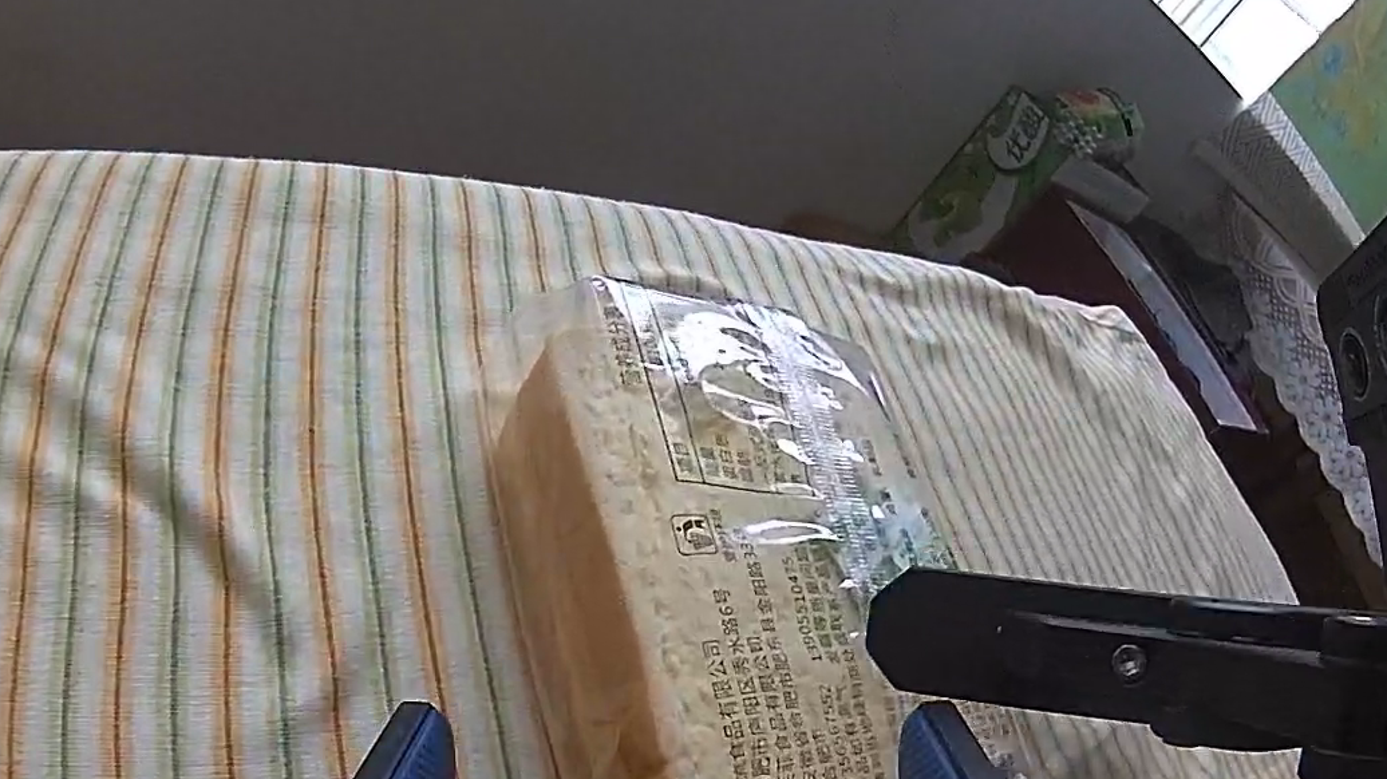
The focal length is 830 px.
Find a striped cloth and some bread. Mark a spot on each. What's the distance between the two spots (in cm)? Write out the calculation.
Striped cloth: pixel (59, 507), depth ≈ 11.3 cm
Bread: pixel (720, 719), depth ≈ 11.4 cm
Difference across the image ≈ 11.7 cm
Depth difference = 11.4 - 11.3 = 0.1 cm
Straight-line distance = √(difference across the image² + depth difference²) = √(11.7² + 0.1²) = 11.7 cm
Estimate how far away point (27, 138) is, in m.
0.449
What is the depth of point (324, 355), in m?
0.158
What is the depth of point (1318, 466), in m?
0.924
